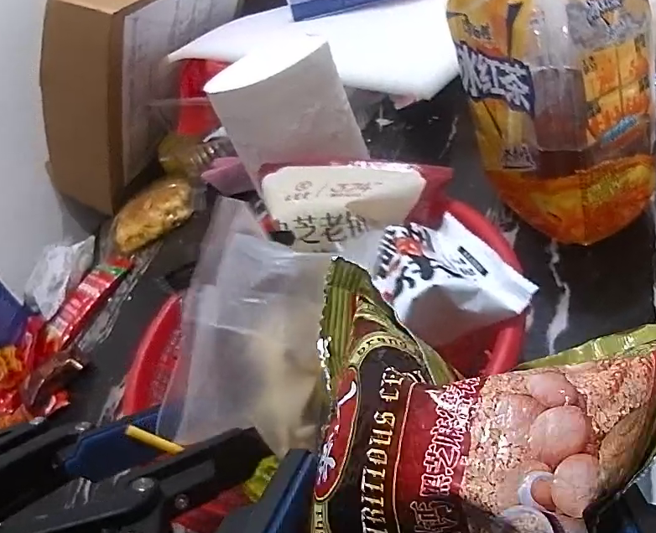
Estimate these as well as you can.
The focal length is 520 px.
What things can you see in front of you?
I can see a bottle of tea, a red basket, several snack packets, a white paper cup and a brown cardboard box.
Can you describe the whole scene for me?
A cluttered dark surface with pale marble-like veins is covered with packaged snacks, some of them in a red basket. A bottle of tea stands on one side and a brown box on the other, with a white cup-shaped item between them. Black and blue gripper parts show along the bottom, near a large shiny snack packet.
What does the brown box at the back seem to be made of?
It seems to be made of cardboard.
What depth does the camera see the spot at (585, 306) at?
22.4 centimetres.
